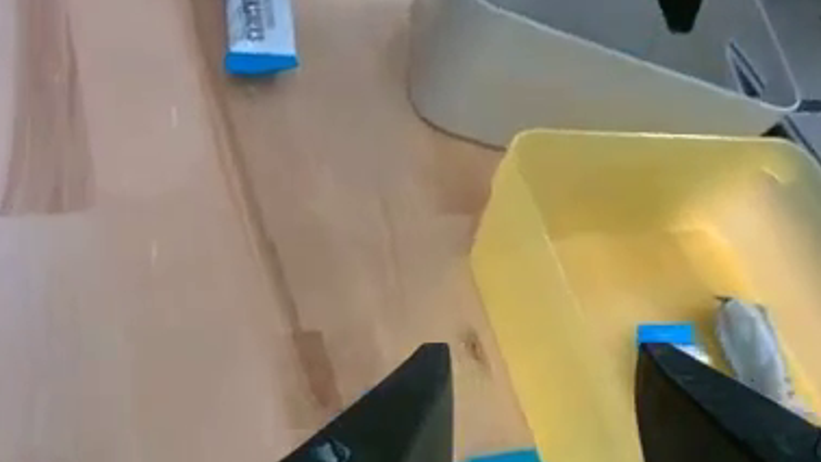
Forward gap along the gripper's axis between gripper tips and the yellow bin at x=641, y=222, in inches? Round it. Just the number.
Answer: 10
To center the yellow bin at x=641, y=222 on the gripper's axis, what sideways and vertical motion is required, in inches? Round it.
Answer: right by 3, then down by 2
